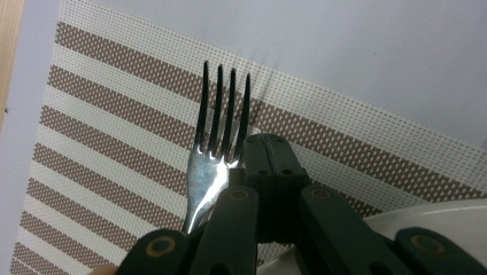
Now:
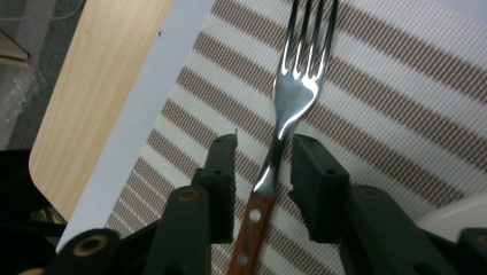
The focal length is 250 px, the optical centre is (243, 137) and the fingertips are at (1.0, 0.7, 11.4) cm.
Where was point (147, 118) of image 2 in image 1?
[16, 201]
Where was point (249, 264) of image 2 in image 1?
out of view
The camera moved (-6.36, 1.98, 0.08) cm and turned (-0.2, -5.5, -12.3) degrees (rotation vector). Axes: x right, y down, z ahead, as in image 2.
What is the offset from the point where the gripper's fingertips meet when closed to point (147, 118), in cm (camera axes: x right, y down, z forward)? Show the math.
Same point in image 1: (16, 201)
Lens distortion: small
Corrected for the turn = (16, 201) rotated by (0.2, 5.5, 12.3) degrees = (49, 152)
Shift in x = 49 − 147 = -98 px
Pixels from centre = 49 − 243 = -194 px
Depth = (focal length × move right − pixels from centre × move ahead) ÷ shift = (250 × (-6.36) − (-194) × 0.08) ÷ (-98) = (-1590 − (-15.52)) ÷ (-98) = -1574.48 ÷ (-98) = 16.1 cm
Right of the camera = (x − centre x) × depth ÷ focal length = (147 − 243) × 16.1 ÷ 250 = -6.2 cm
Down from the camera = (y − centre y) × depth ÷ focal length = (118 − 137) × 16.1 ÷ 250 = -1.2 cm
Offset = (right, down, depth) − fingertips = (-6.2, -1.2, 16.1) − (1.0, 0.7, 11.4) = (-7.2, -1.9, 4.7) cm
Would closing now pinch that exact spot? no
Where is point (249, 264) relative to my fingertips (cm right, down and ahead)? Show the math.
Same point in image 1: out of view, so can't triangulate
Depth ≈ 13.5 cm
Right of the camera = (x − centre x) × depth ÷ focal length = (249 − 243) × 13.5 ÷ 250 = 0.3 cm
Down from the camera = (y − centre y) × depth ÷ focal length = (264 − 137) × 13.5 ÷ 250 = 6.9 cm
Offset = (right, down, depth) − fingertips = (0.3, 6.9, 13.5) − (1.0, 0.7, 11.4) = (-0.7, 6.2, 2.1) cm
Would closing now pinch that exact spot? no
